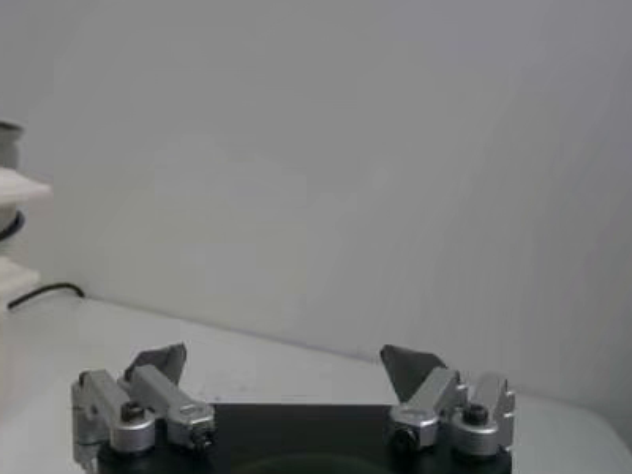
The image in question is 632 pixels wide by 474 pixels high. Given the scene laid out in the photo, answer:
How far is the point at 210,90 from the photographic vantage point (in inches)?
22.26

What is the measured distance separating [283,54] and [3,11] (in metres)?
0.36

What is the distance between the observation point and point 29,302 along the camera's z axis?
0.59 meters

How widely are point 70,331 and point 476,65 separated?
50.2 centimetres

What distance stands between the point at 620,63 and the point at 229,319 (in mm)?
472

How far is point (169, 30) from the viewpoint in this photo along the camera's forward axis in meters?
0.56

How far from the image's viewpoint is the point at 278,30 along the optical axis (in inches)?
21.28

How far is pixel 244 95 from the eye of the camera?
0.56m

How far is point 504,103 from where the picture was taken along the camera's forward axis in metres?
0.52

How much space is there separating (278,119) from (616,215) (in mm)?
344

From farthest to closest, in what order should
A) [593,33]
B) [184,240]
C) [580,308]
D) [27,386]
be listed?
1. [184,240]
2. [580,308]
3. [593,33]
4. [27,386]

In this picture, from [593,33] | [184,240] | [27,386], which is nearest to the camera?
[27,386]

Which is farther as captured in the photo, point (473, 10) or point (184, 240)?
point (184, 240)

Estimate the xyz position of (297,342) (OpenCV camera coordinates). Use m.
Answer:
(-0.023, 0.122, 0.604)

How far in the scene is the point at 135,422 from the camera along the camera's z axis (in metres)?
0.14

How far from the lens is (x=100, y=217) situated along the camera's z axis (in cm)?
61.8

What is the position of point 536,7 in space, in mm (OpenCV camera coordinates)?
(201, -212, 497)

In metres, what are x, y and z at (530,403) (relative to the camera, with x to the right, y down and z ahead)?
(0.218, 0.172, 0.559)

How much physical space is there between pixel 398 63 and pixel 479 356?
316 mm

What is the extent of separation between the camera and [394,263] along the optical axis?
567 mm

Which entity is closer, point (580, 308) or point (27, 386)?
point (27, 386)

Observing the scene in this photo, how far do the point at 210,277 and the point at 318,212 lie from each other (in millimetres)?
152

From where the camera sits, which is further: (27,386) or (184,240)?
(184,240)
